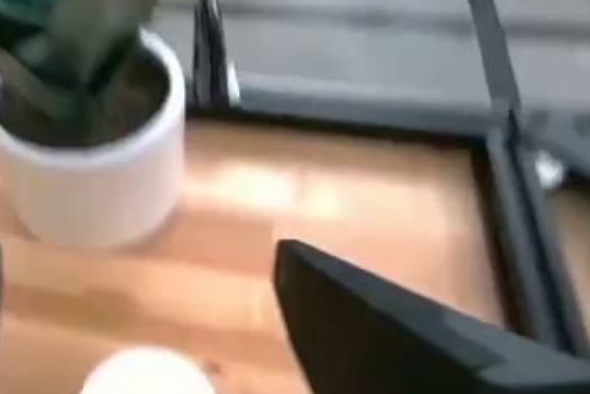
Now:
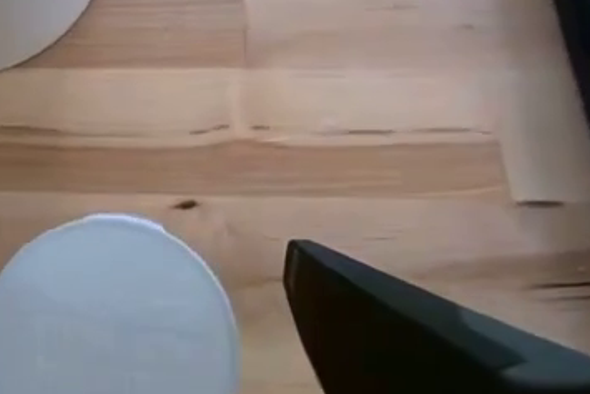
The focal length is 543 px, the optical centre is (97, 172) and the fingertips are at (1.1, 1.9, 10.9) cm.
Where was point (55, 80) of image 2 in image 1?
[136, 264]
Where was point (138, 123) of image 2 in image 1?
[188, 305]
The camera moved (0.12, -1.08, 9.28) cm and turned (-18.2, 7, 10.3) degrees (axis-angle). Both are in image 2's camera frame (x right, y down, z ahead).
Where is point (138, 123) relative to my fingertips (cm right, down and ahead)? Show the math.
In image 1: (188, 305)
Lens distortion: small
Without the rotation = (188, 305) rotated by (18.2, -7, -10.3) degrees = (126, 118)
Shift in x = 126 − 138 = -12 px
Pixels from centre = 126 − 97 = 29 px
Depth = (focal length × move right − pixels from centre × move ahead) / shift = (543 × 0.12 − 29 × 9.28) / (-12) = (65.16 − 269.12) / (-12) = -203.96 / (-12) = 17.0 cm
Right of the camera = (x − centre x) × depth / focal length = (138 − 97) × 17.0 / 543 = 1.3 cm
Down from the camera = (y − centre y) × depth / focal length = (123 − 172) × 17.0 / 543 = -1.5 cm
Offset = (right, down, depth) − fingertips = (1.3, -1.5, 17.0) − (1.1, 1.9, 10.9) = (0.2, -3.4, 6.1) cm
Is that point where the fingertips would close? no
